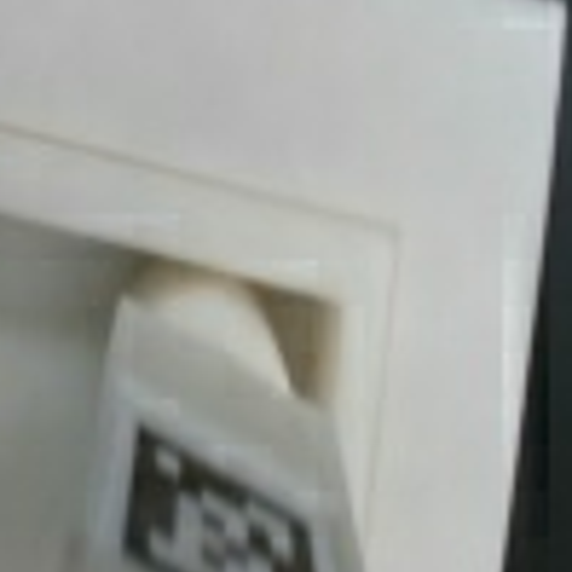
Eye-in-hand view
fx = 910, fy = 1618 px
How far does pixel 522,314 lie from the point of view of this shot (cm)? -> 13.7 cm
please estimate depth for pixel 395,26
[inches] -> 5.1 in
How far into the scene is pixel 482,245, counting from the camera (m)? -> 0.135 m
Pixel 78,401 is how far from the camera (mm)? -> 155 mm
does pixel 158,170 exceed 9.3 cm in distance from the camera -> yes
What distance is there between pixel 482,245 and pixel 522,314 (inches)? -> 0.3 in
